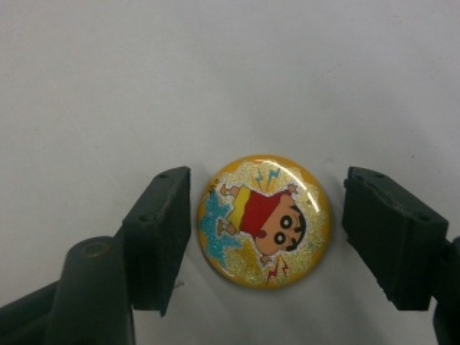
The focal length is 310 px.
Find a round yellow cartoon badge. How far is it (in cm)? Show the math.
Position in the image: (263, 219)
Endpoints: (199, 222), (329, 222)
Size in pixels = 329 - 199 = 130 px
True size ≈ 3.8 cm
Depth = focal length × true size / size in pixels = 310 × 3.8 / 130 = 9.1 cm
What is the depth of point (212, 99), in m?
0.11
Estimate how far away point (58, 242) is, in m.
0.11
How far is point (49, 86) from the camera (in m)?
0.12
